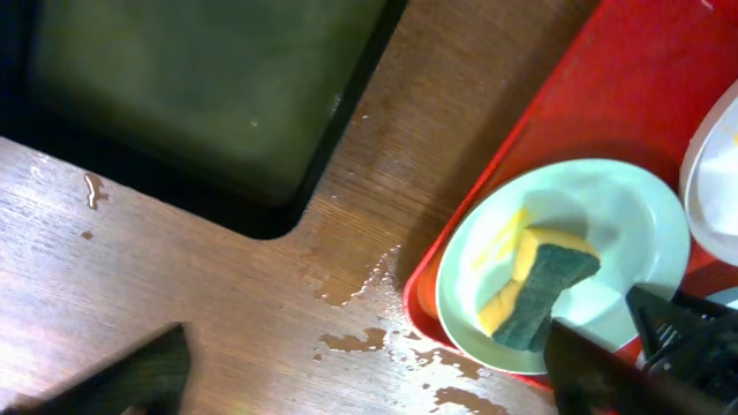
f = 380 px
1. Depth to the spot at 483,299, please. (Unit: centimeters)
It's 30.2 centimeters away.
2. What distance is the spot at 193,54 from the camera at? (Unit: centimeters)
22.0 centimeters from the camera.
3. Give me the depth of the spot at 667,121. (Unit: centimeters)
Maybe 25.1 centimeters.
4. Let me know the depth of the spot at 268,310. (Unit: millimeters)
300 millimeters or so.
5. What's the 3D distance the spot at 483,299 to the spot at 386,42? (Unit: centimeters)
My estimate is 20.9 centimeters.
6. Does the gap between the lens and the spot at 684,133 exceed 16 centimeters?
yes
